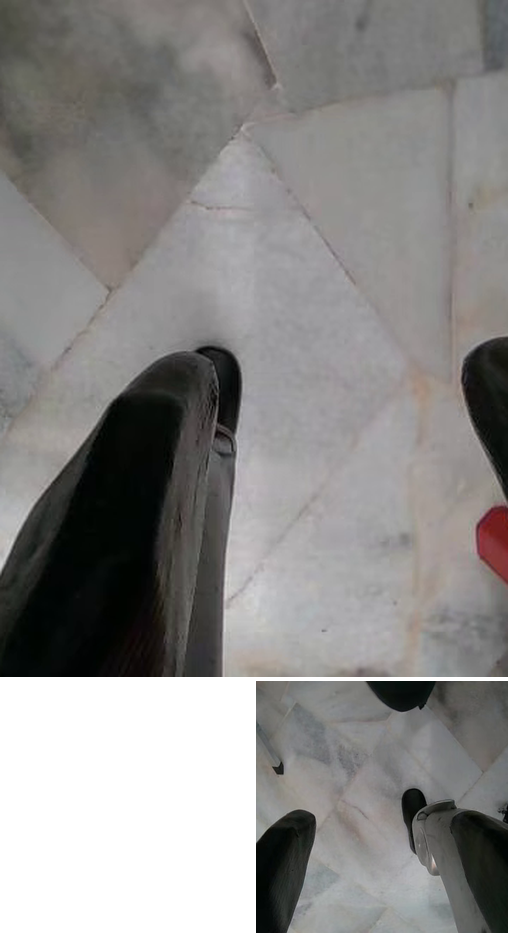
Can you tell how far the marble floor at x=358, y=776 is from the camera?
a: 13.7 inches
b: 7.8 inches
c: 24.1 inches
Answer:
c
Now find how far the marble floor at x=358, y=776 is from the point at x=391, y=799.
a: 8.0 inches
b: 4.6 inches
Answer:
b
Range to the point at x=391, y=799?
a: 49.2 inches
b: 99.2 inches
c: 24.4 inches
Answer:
c
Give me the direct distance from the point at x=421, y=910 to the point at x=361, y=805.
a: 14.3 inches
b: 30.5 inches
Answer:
a
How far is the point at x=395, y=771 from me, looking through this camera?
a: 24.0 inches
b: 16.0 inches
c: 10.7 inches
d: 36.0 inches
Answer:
a
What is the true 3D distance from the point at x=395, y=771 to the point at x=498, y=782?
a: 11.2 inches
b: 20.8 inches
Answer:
a
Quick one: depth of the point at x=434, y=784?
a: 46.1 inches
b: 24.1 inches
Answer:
b
